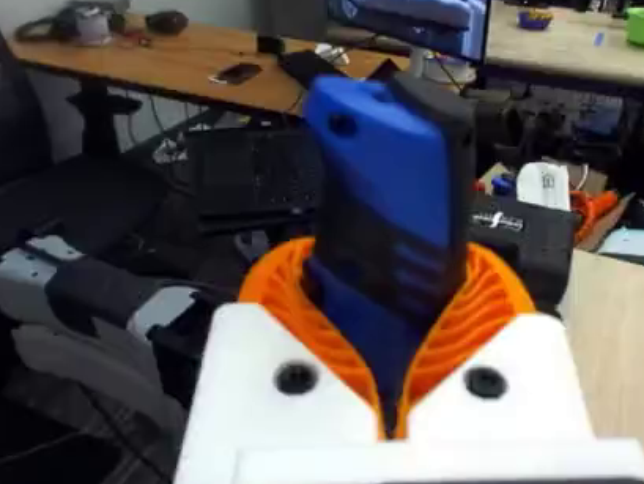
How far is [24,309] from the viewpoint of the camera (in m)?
0.508

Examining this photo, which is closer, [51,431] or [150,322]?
[150,322]

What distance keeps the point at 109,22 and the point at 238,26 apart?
1412 millimetres

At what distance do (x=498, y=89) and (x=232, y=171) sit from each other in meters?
2.650

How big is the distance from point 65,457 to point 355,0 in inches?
58.91

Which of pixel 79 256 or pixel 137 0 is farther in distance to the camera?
pixel 137 0

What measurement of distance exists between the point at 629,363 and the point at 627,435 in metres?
0.117

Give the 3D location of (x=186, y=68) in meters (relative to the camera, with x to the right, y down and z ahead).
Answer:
(-0.402, -0.520, 1.752)

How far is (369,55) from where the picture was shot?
1963 millimetres

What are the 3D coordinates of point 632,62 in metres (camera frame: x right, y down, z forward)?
(1.171, -0.680, 2.064)

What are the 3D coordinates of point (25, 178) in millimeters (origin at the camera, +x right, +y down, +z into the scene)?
(-896, -194, 1835)

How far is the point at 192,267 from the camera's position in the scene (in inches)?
85.90

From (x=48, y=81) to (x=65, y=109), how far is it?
0.129 meters

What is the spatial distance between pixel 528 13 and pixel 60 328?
8.164 feet

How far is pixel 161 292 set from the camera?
18.35 inches

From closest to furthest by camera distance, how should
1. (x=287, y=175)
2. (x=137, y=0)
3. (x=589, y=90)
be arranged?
(x=287, y=175), (x=589, y=90), (x=137, y=0)

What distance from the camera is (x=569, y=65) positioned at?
2.022 metres

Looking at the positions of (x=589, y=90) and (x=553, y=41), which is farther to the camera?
(x=553, y=41)

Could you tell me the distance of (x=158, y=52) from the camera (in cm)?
186.7

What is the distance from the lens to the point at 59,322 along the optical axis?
49.2cm

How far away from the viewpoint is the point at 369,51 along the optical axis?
2.007 m

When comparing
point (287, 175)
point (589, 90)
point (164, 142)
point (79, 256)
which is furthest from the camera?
point (164, 142)

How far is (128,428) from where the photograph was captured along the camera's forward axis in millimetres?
1578
